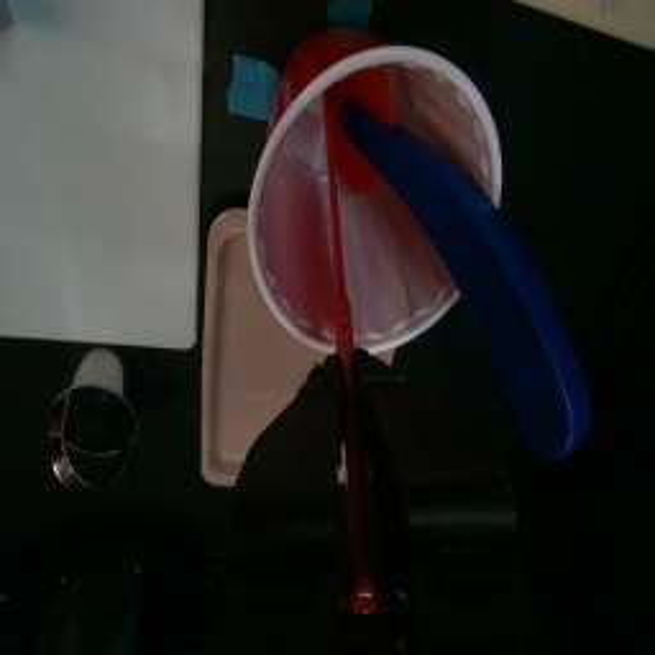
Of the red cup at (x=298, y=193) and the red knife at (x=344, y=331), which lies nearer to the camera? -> The red knife.
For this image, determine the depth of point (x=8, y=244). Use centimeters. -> 24.7 cm.
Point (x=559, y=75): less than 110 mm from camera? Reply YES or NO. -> NO.
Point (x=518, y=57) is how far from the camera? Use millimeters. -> 244 mm.
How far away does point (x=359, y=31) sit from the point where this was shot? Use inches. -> 8.4 in.
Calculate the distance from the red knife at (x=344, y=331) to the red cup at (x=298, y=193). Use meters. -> 0.093 m.
